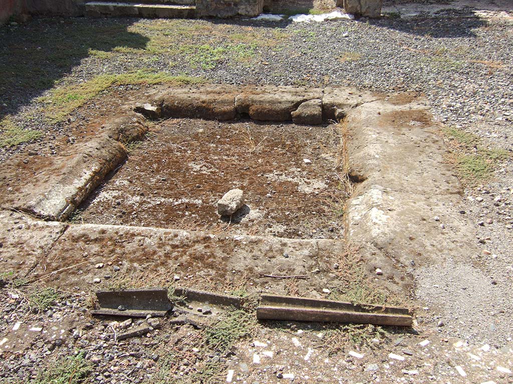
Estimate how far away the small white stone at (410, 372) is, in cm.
279.7
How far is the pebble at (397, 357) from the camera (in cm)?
291.0
